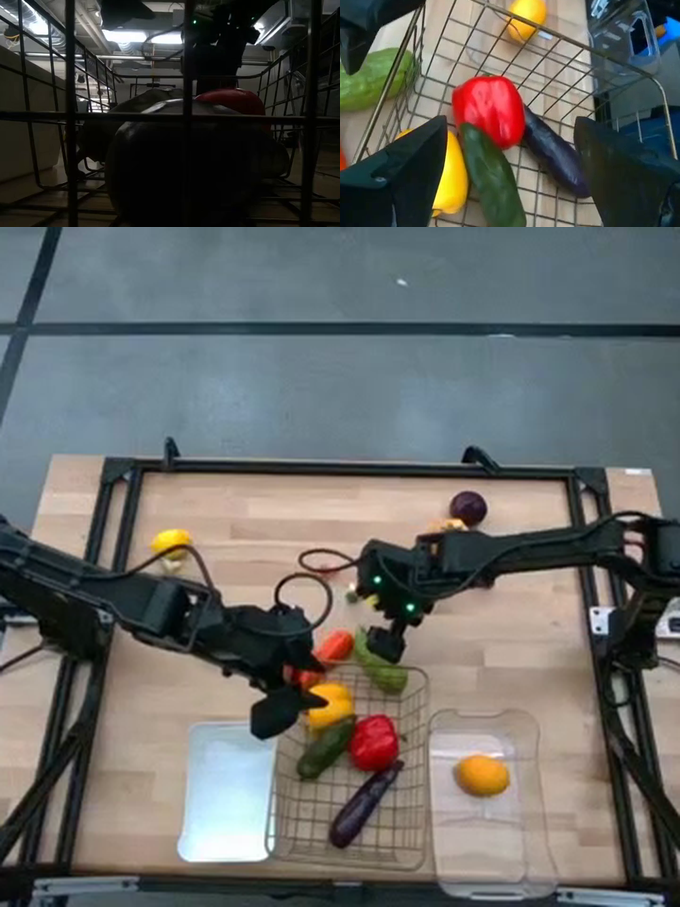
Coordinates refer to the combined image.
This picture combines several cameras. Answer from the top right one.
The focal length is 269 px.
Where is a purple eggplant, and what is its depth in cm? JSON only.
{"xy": [556, 154], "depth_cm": 32.2}
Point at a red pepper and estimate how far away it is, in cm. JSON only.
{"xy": [489, 107], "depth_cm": 26.8}
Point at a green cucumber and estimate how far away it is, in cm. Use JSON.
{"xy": [493, 179], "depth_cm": 23.4}
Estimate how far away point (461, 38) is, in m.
0.377
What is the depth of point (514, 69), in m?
0.394
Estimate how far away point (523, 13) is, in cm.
38.2
